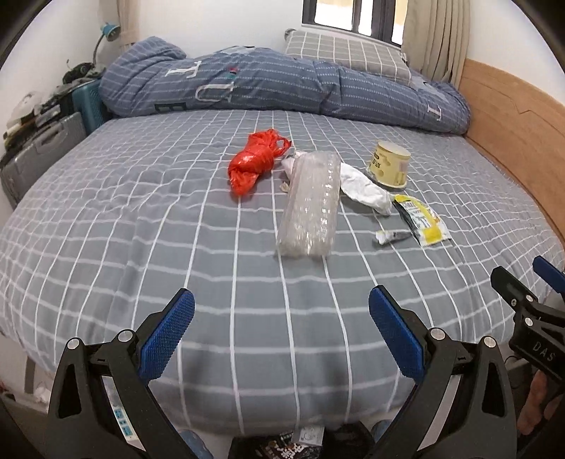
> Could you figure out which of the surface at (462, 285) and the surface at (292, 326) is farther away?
The surface at (462, 285).
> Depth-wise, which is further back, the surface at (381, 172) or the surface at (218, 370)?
The surface at (381, 172).
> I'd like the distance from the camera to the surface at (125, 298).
17.1 cm.
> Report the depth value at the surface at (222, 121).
61.9 cm.
